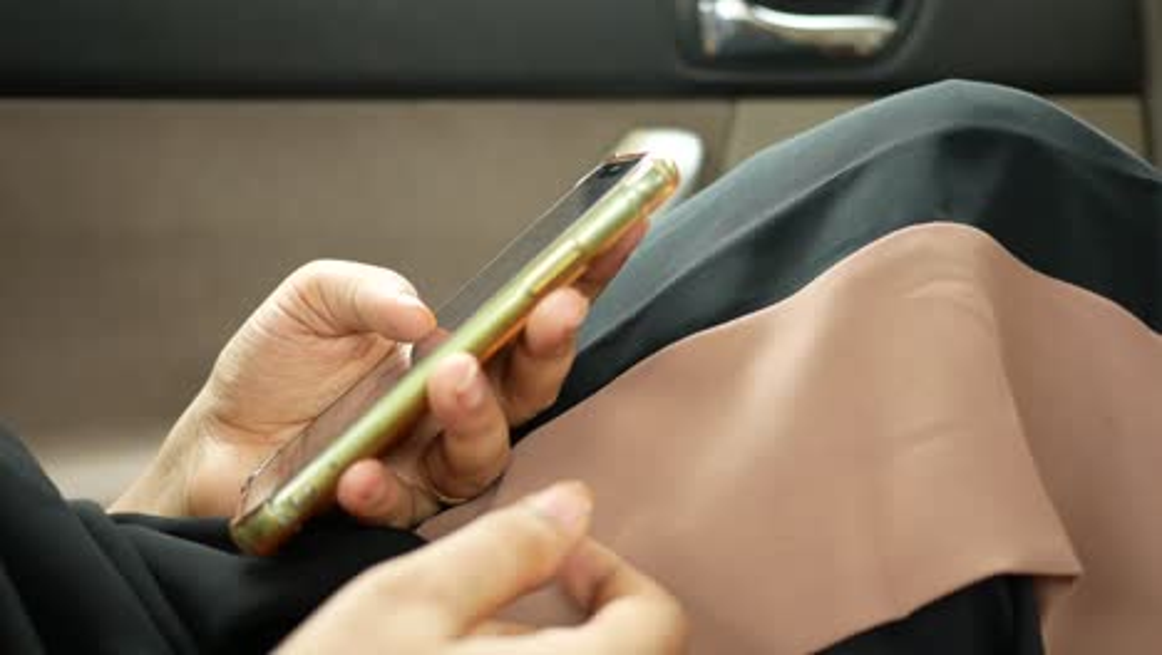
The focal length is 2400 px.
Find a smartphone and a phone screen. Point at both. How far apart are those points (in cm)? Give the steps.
Smartphone: at (470, 333), depth ≈ 57.5 cm
Phone screen: at (448, 318), depth ≈ 63.4 cm
Difference across the image ≈ 0.9 cm
Depth difference = 63.4 − 57.5 = 5.9 cm
Straight-line distance = √(difference across the image² + depth difference²) = √(0.9² + 5.9²) = 6.0 cm
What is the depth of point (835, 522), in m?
0.573
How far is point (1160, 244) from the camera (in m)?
0.618
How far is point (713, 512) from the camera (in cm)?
58.3
